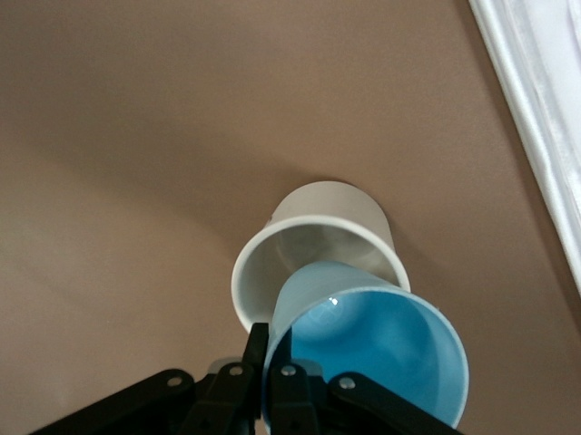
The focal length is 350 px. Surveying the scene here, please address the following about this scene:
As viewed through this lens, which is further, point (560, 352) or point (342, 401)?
point (560, 352)

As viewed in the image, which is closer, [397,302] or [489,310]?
[397,302]

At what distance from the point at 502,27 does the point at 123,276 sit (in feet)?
1.051

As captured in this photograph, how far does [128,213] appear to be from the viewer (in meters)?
0.276

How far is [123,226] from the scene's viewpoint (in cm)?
28.1

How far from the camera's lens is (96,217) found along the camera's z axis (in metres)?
0.281

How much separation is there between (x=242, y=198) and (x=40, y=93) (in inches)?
6.60

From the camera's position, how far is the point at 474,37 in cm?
20.7

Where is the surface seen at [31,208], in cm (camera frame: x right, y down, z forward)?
(-21.6, -1.0, 28.8)

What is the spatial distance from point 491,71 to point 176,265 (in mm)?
260

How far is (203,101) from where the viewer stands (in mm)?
243

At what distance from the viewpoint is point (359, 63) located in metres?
0.221

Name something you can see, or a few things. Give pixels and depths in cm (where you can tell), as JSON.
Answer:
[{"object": "white mug", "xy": [314, 245]}, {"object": "blue cup", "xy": [372, 348], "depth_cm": 19.6}]

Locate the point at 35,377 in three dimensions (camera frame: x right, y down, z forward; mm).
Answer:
(-259, 157, 351)

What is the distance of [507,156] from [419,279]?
10.2 cm

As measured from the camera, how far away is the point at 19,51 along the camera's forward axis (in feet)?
0.811

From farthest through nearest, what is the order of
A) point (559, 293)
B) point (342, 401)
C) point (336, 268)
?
point (559, 293) → point (336, 268) → point (342, 401)

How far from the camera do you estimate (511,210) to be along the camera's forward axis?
9.27 inches
